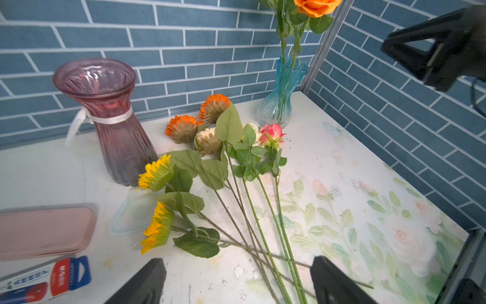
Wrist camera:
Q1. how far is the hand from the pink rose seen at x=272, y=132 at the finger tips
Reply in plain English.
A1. The pink rose seen at x=272, y=132 is located 43.3 cm from the end effector's fingertips.

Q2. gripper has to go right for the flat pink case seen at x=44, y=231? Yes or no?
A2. No.

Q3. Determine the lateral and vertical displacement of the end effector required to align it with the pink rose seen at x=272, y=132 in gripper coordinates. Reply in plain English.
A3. The sideways and vertical offset from the gripper's axis to the pink rose seen at x=272, y=132 is 10.2 cm right and 6.3 cm down.

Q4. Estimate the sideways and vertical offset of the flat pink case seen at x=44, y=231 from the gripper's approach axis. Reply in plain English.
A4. The sideways and vertical offset from the gripper's axis to the flat pink case seen at x=44, y=231 is 32.0 cm left and 13.3 cm down.

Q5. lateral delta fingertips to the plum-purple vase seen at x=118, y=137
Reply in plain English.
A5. The side-to-side move that centers the gripper on the plum-purple vase seen at x=118, y=137 is 20.8 cm left.

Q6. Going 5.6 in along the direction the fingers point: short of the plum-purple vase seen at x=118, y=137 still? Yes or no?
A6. Yes.

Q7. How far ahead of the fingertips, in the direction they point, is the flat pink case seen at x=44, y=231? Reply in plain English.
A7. Measured along the approach axis, the fingertips are short of the flat pink case seen at x=44, y=231 by 14.1 cm.

